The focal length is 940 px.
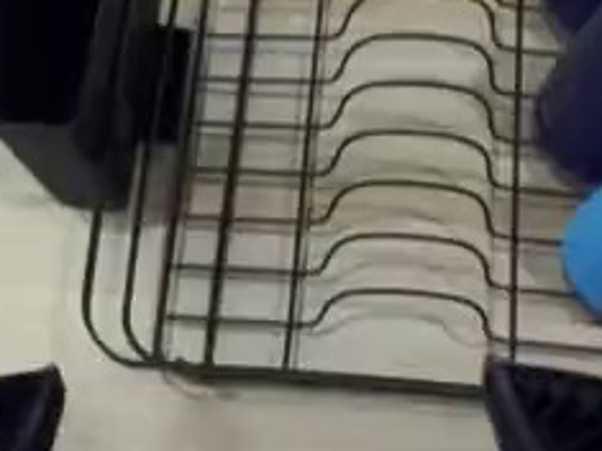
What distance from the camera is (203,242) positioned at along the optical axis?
49.1cm

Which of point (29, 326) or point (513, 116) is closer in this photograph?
point (29, 326)

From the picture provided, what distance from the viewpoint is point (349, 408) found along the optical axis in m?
0.460

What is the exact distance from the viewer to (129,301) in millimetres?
466

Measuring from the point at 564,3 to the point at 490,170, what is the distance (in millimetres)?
95

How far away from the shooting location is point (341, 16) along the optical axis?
54.4 cm

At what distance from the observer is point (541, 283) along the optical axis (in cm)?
48.4

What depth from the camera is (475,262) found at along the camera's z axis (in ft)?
1.606

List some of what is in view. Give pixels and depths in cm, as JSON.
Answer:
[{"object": "rack", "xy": [306, 372], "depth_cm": 44.7}]

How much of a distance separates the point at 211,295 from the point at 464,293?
0.130 m

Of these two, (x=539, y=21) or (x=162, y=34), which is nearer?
(x=162, y=34)

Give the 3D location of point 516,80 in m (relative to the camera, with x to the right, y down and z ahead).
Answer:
(0.116, -0.078, 0.520)

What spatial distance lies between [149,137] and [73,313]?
100 mm

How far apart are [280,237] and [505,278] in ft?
0.387

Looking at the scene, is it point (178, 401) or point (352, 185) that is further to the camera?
point (352, 185)

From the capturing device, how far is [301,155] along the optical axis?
0.512m

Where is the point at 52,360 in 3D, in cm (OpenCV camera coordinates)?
(-12.7, 6.9, 47.0)

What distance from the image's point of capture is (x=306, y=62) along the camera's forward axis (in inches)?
20.96
